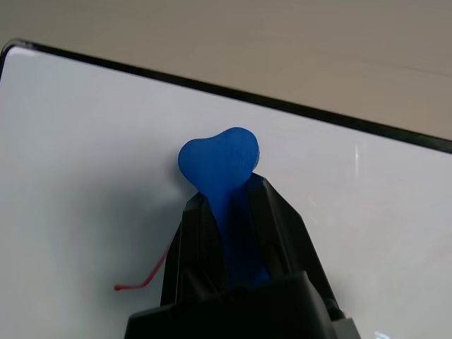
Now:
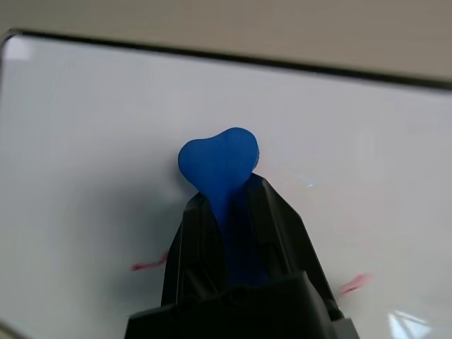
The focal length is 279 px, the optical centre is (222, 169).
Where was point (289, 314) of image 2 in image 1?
on the gripper
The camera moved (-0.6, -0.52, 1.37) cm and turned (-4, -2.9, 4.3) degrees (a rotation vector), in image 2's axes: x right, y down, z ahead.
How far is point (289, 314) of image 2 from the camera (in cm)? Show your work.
Match in image 1: it moves with the camera, so can't triangulate
Depth ≈ 5.6 cm
